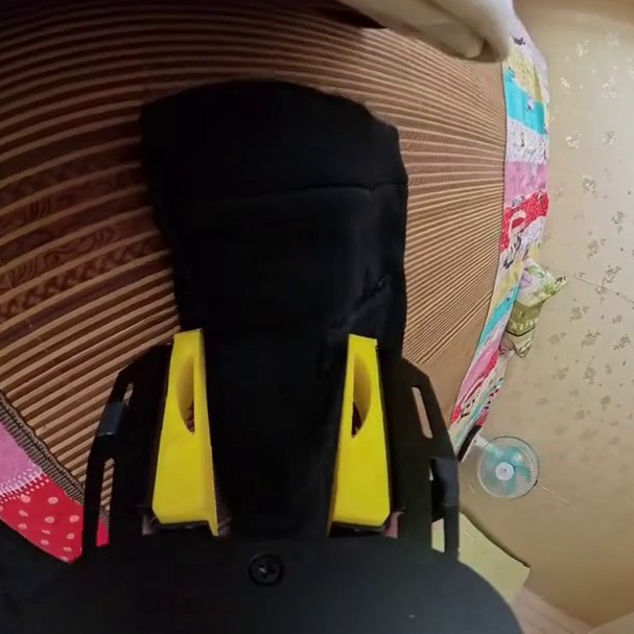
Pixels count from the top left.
- What is the Euclidean distance between point <486, 193> and point <131, 140>?
Options: 0.542m | 0.144m | 0.280m
- 0.542m
- What's the camera depth reading for point <524, 378>?
Options: 1.322m | 0.735m
- 1.322m
- nearer the camera? point <296, 588> or point <444, 287>
Options: point <444, 287> | point <296, 588>
- point <296, 588>
- How far away from the viewer does point <131, 140> sit?
Options: 0.041m | 0.068m | 0.024m | 0.114m
- 0.114m
- What's the range from the camera to point <486, 193>?
Options: 0.216m | 0.463m | 0.991m
- 0.463m
